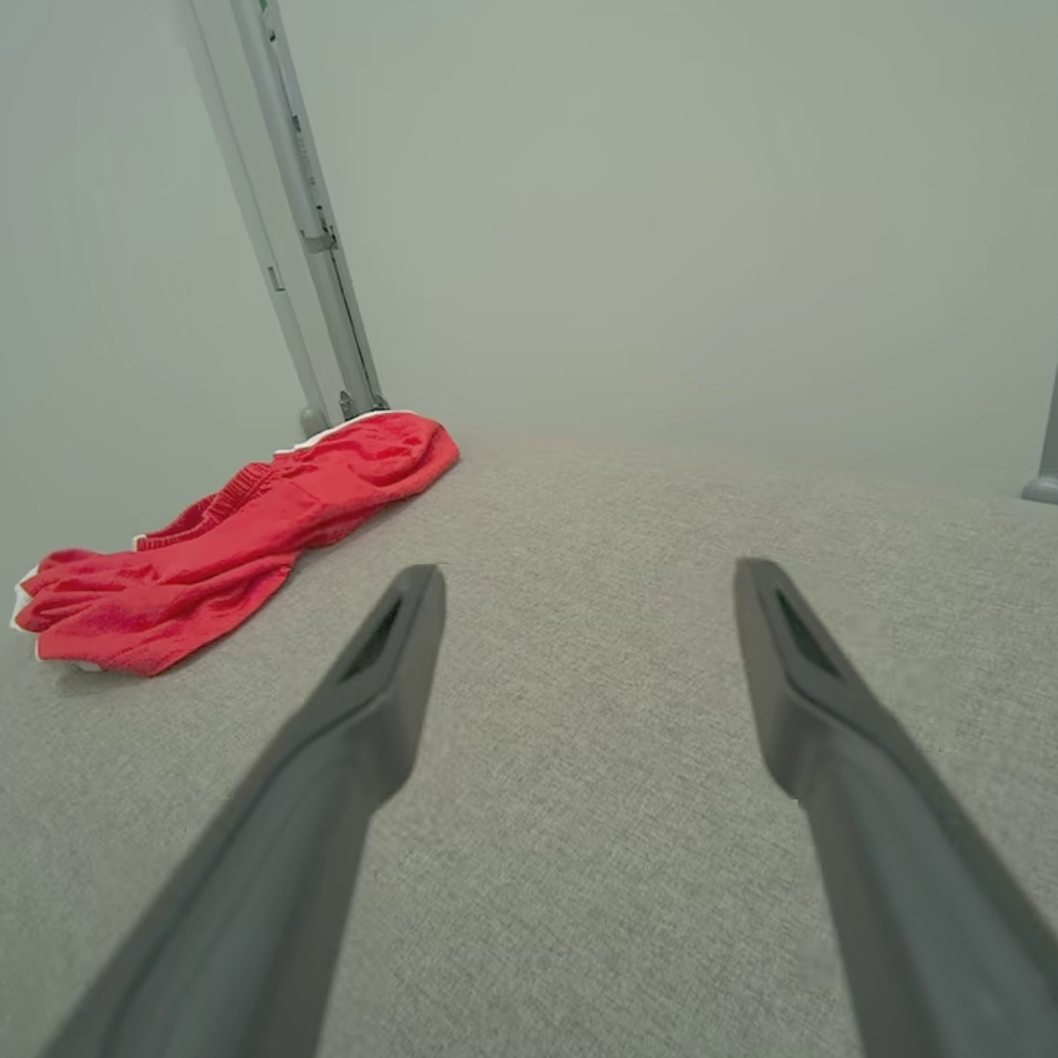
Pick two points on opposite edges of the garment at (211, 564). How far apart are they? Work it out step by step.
True size ≈ 28.8 cm
Edges: (38, 643), (457, 454)
Size in the image = √((457 − 38)² + (643 − 454)²) = 460 px
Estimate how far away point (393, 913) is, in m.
0.237
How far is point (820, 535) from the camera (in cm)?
38.3
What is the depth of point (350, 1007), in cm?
21.5
